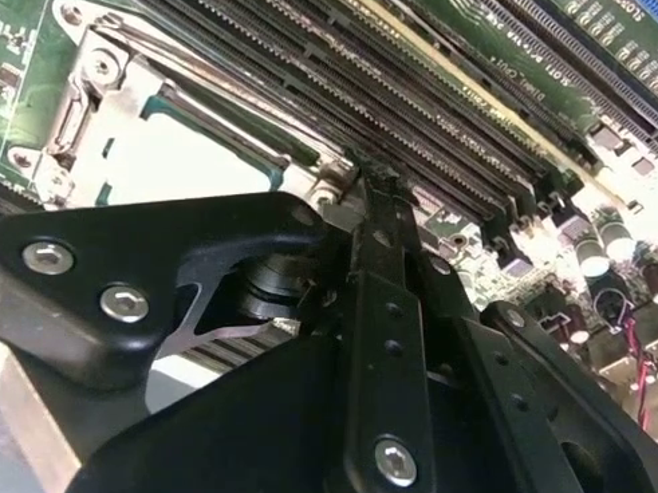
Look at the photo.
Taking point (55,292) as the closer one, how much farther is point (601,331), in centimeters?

11.8

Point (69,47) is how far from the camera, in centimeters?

14.0

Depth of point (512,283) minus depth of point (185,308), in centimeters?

8.5

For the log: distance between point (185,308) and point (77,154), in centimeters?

8.8

